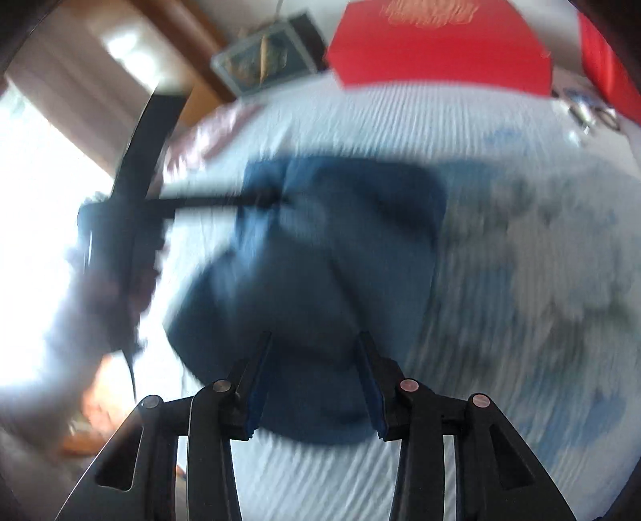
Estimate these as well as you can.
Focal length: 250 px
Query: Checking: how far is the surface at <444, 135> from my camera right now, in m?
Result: About 0.220 metres.
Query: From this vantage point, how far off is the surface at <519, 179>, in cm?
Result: Its depth is about 16.5 centimetres.
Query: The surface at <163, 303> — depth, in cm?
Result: Its depth is about 31.8 centimetres.
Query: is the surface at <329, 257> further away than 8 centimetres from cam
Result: Yes
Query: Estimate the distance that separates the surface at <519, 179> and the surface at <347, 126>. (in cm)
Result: Best guess: 22.4 centimetres.
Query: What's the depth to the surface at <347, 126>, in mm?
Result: Looks like 290 millimetres.
